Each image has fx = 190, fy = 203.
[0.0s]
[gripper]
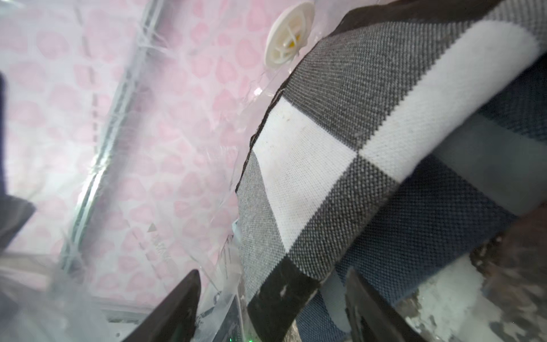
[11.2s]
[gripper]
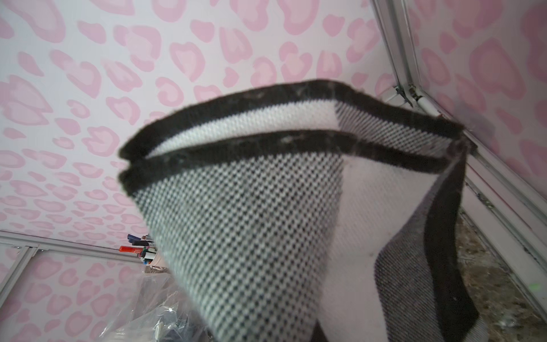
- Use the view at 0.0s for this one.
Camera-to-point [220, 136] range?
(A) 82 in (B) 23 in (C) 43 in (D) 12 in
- (B)
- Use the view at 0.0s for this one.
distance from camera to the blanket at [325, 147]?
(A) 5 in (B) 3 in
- (A)
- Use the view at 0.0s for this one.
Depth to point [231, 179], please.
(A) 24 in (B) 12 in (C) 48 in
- (A)
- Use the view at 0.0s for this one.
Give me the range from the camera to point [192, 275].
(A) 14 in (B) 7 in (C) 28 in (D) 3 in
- (D)
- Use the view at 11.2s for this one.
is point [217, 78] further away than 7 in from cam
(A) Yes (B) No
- (A)
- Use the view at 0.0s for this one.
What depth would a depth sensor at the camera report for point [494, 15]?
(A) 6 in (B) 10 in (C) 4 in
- (C)
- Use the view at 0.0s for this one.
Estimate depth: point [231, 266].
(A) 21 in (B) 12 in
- (A)
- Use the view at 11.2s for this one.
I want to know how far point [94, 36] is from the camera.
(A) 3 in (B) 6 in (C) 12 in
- (C)
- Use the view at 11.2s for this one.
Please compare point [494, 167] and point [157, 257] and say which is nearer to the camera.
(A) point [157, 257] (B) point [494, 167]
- (B)
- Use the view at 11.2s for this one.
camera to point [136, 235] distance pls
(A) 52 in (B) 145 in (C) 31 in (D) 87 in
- (C)
